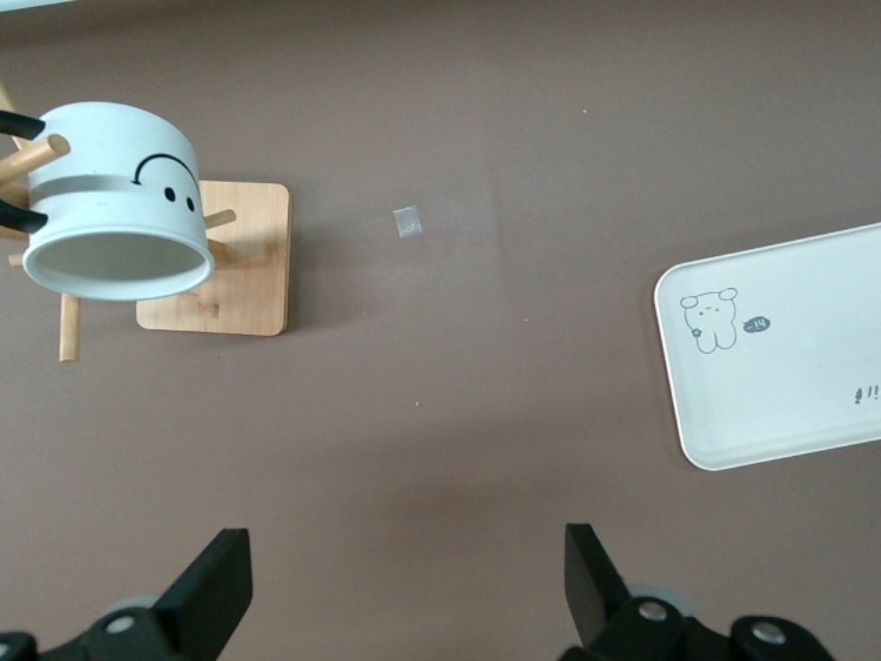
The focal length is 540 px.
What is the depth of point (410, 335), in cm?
56.5
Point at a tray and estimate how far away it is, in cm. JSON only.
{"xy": [785, 372], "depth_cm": 55.0}
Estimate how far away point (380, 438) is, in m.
0.57
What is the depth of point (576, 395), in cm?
56.1
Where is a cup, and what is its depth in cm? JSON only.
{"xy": [119, 207], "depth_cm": 27.7}
